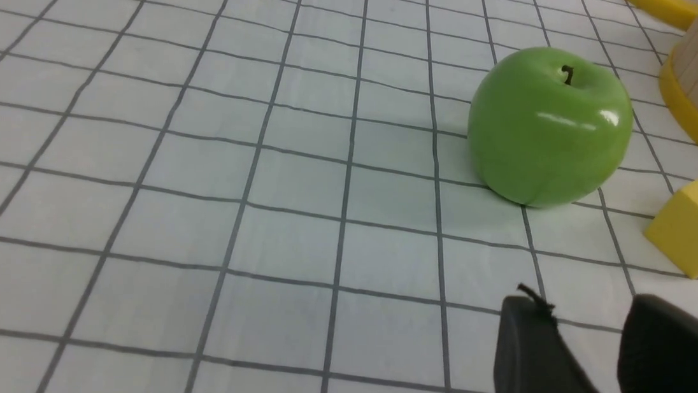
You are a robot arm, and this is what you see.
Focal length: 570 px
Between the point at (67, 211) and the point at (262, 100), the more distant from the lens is the point at (262, 100).
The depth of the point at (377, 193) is 0.294 meters.
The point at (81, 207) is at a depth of 0.253 meters.
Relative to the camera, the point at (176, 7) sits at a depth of 0.381 meters.
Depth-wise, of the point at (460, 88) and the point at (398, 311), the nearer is the point at (398, 311).
